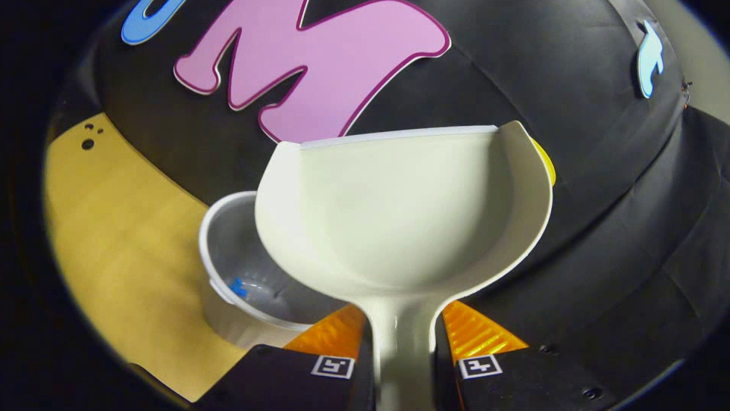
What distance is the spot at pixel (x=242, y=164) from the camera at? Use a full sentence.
The estimated depth of the spot at pixel (x=242, y=164) from the camera is 15.5 in.

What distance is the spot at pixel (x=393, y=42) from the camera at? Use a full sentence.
The estimated depth of the spot at pixel (x=393, y=42) from the camera is 10.2 in.

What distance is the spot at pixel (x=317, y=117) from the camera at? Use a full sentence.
The estimated depth of the spot at pixel (x=317, y=117) from the camera is 13.3 in.

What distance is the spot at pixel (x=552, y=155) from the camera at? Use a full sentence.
The estimated depth of the spot at pixel (x=552, y=155) from the camera is 13.1 in.

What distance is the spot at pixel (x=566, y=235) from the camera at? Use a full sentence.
The estimated depth of the spot at pixel (x=566, y=235) from the camera is 16.8 in.

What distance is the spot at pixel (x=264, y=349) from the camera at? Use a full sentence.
The estimated depth of the spot at pixel (x=264, y=349) from the camera is 2.9 in.

